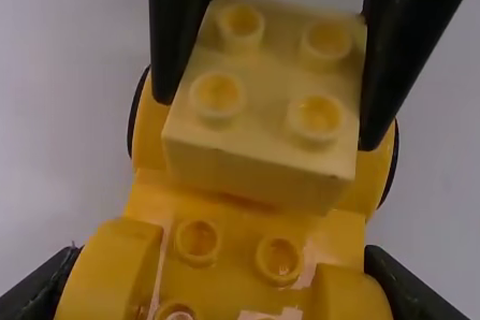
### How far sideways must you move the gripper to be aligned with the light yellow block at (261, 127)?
Roughly 8 millimeters right for the light yellow block at (261, 127).

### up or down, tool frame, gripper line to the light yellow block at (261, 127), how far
Target offset 40 millimeters up.

